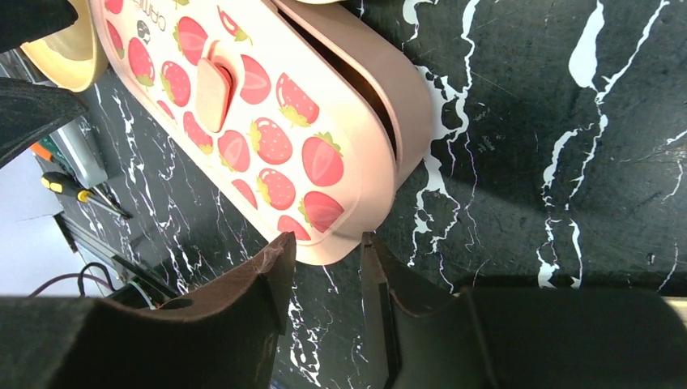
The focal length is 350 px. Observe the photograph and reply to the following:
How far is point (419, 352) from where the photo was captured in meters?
0.05

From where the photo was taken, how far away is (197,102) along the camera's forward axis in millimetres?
168

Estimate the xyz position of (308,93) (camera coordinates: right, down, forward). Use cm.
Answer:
(-1.3, -3.8, 12.9)

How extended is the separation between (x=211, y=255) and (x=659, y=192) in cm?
36.2

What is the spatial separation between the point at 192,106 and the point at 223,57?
39mm

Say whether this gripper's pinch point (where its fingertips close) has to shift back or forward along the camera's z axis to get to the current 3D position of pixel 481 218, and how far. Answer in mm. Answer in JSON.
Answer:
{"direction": "forward", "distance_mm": 25}

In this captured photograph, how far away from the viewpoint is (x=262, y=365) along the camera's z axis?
0.301ft

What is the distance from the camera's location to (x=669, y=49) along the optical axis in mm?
111

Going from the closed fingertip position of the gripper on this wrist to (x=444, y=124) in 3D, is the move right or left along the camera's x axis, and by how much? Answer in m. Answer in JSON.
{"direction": "right", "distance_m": 0.055}

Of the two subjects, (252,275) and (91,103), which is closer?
(252,275)

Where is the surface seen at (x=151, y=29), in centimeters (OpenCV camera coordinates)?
(-9.2, -8.0, 16.6)

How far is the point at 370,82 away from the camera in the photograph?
126mm

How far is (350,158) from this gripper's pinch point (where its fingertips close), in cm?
3.8

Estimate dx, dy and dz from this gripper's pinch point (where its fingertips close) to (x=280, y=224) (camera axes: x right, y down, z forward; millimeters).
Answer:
(-24, -4, 28)

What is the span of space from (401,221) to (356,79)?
0.321 feet

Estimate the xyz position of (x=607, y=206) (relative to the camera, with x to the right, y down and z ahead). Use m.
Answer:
(0.106, 0.003, 0.140)

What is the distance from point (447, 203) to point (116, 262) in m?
0.61

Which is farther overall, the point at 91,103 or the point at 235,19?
the point at 91,103

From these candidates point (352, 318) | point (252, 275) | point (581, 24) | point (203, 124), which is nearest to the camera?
point (252, 275)

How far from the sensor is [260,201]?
17.8 cm

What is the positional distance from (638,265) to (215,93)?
19.5 centimetres

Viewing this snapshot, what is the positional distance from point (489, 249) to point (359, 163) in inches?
3.66

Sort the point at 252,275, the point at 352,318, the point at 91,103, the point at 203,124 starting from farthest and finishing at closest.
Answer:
the point at 91,103 > the point at 352,318 > the point at 203,124 > the point at 252,275

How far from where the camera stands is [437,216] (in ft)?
0.62

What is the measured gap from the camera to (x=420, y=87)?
15.0 cm

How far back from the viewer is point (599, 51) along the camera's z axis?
4.74 inches

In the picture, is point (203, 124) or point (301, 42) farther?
point (203, 124)
